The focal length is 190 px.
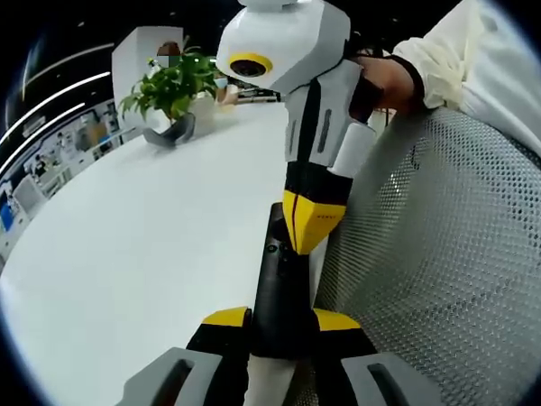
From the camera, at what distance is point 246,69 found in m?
0.10

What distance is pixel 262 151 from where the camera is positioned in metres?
0.39

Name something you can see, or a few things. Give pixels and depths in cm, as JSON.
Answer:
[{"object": "black remote control", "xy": [279, 289], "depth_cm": 11.1}, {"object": "wide white table", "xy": [147, 226], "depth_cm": 21.1}, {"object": "potted plant", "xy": [169, 83], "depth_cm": 45.4}]

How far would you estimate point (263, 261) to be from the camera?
142 mm

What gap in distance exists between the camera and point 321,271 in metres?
0.14

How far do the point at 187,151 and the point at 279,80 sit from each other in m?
0.40

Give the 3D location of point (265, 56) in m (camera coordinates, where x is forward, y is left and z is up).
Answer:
(0.084, 0.004, 0.082)

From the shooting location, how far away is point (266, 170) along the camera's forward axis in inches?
12.03

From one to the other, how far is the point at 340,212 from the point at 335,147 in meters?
0.04

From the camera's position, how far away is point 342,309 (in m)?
0.12

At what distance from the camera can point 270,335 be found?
0.09m

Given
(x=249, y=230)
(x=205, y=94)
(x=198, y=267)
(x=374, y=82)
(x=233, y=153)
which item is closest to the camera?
(x=374, y=82)

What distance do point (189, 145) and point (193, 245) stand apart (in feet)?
1.29

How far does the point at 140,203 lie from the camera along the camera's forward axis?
0.26 metres

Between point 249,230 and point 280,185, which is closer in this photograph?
point 249,230

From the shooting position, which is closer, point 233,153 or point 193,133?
point 233,153

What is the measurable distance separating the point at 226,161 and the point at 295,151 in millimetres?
250

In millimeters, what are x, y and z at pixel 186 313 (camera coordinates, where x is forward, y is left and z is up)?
(119, 67, -84)
